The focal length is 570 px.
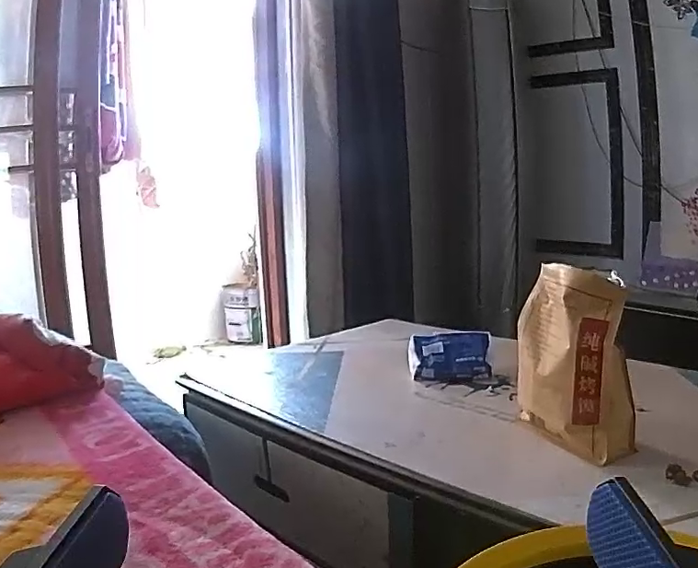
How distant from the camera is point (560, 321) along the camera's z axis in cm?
73.2

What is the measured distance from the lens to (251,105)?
214.6cm

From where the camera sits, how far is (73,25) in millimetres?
1595

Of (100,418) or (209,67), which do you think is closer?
(100,418)

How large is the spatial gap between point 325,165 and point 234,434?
3.824ft

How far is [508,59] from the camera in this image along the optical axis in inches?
84.77

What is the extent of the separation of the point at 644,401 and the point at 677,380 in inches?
6.14

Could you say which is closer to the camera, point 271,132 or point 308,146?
point 308,146

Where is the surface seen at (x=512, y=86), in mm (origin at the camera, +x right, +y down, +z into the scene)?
(665, -823, 2171)

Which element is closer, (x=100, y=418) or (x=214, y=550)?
(x=214, y=550)

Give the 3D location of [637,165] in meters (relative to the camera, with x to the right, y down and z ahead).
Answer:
(1.184, -0.513, 2.098)

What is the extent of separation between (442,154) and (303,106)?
0.689 meters

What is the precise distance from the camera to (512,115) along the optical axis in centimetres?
218.9

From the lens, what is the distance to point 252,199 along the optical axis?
2.235 meters

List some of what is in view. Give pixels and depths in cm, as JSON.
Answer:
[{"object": "blue packet", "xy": [450, 354], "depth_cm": 108.7}, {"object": "brown paper bag", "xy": [577, 362], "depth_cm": 69.0}]

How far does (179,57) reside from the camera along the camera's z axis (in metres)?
2.471

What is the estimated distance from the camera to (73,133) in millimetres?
1656

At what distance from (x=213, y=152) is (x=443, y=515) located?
7.885 ft
